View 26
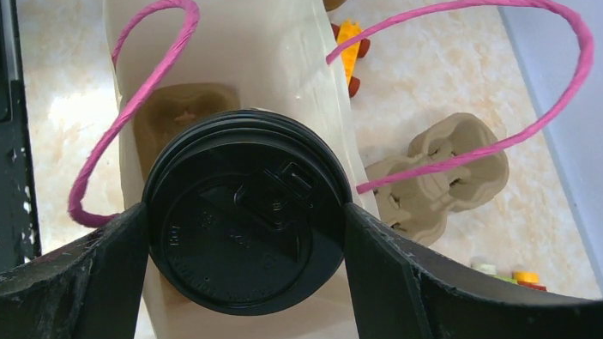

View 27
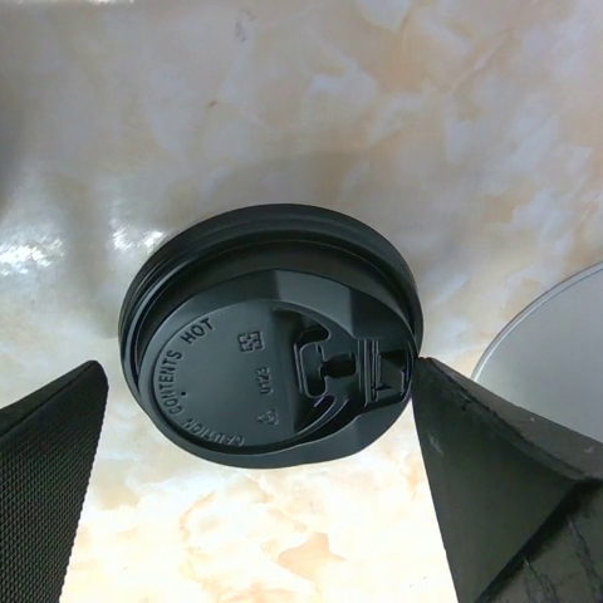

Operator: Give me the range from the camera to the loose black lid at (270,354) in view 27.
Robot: 13.9 cm.
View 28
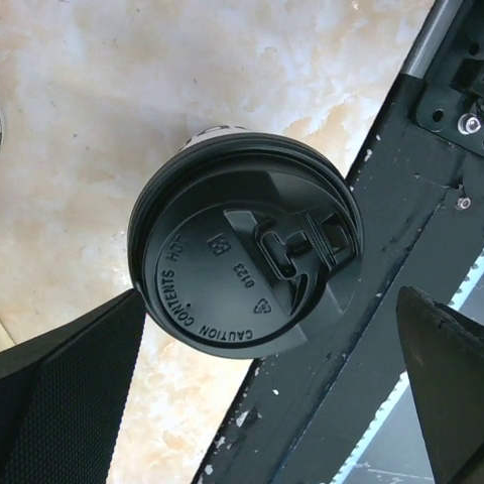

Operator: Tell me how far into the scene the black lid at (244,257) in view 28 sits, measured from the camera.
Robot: 15.3 cm.
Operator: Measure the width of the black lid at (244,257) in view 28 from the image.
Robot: 8.2 cm.
